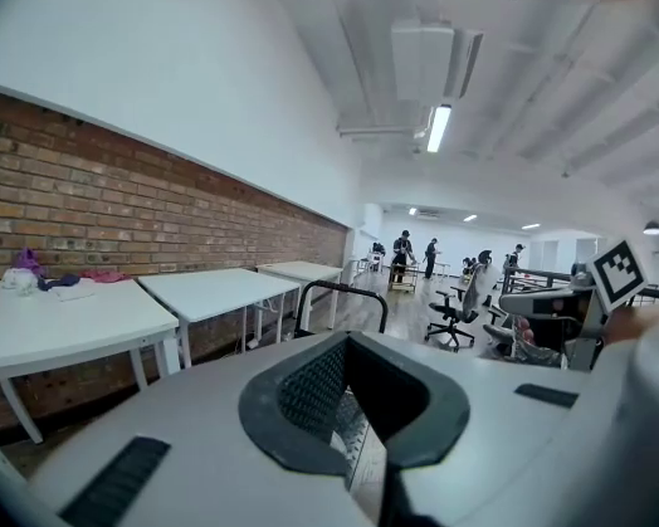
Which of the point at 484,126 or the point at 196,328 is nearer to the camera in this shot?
the point at 196,328

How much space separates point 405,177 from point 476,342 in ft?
11.192

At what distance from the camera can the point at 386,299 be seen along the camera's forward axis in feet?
12.471

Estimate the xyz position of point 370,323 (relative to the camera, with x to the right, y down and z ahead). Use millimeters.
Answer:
(556, 846, 2557)

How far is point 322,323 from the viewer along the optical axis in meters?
2.414

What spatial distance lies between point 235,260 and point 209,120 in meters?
1.027

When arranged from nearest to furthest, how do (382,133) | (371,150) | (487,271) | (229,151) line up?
(229,151) < (487,271) < (382,133) < (371,150)

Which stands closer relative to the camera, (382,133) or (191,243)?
(191,243)

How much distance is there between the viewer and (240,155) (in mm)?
1116

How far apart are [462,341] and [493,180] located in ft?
11.132

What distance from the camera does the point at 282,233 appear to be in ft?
6.560

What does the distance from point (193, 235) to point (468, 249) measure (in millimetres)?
6039

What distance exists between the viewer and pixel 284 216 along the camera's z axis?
6.493ft

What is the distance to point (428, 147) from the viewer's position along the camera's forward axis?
251.1cm

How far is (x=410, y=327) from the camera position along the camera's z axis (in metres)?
2.509

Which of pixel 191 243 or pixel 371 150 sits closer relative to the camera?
pixel 191 243

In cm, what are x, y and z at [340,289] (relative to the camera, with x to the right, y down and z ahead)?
(5.9, 14.9, 106.1)

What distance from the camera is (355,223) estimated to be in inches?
164.09

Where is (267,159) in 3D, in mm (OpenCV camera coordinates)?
(-515, -829, 1358)

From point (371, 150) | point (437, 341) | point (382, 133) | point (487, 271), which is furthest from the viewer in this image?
point (371, 150)

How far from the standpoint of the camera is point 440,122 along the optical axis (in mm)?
1820

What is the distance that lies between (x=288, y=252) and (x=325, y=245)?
1091 mm

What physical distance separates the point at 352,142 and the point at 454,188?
7.682 ft
